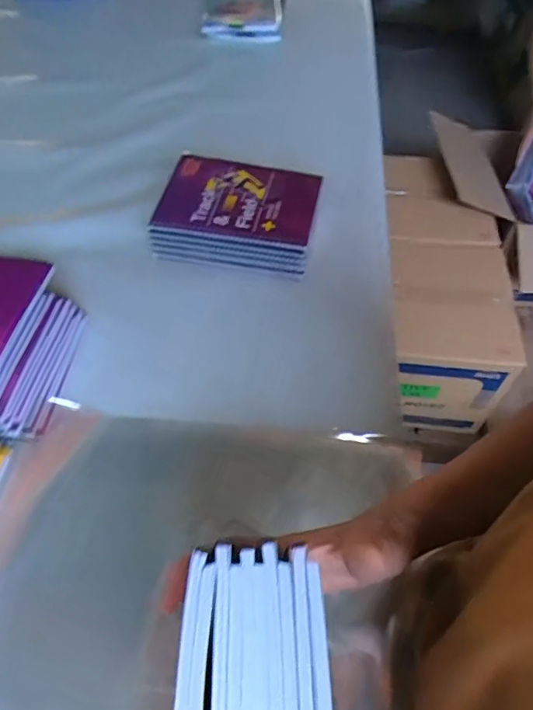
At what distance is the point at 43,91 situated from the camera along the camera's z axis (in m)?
0.91

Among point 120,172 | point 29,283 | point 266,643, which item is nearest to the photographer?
point 266,643

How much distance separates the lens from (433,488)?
344 mm

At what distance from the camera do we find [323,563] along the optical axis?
30.0 cm

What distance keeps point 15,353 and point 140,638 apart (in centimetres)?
29.5

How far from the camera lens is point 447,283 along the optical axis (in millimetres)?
1163

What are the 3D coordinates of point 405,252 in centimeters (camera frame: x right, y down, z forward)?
(32.4, -23.7, 119.8)

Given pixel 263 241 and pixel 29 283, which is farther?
pixel 263 241

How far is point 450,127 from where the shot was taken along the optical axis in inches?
56.82

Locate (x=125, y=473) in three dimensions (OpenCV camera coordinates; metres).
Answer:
(-0.149, 0.125, 0.544)

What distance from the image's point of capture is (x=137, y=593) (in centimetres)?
50.7

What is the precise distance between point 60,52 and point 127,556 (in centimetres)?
109.5

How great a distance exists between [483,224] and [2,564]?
3.801ft

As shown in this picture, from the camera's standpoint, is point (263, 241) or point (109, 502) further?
point (263, 241)

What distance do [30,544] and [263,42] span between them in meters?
1.00

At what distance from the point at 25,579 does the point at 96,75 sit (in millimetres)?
1087

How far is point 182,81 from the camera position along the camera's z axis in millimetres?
1204

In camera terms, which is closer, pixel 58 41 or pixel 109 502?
pixel 109 502

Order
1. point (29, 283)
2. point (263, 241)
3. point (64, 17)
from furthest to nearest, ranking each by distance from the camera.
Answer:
point (64, 17), point (263, 241), point (29, 283)

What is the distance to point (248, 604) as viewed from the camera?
0.24 m

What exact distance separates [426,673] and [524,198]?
136.8 cm

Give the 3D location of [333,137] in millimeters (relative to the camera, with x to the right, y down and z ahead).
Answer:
(161, -520, 1231)

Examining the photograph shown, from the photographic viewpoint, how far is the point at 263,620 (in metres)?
0.24
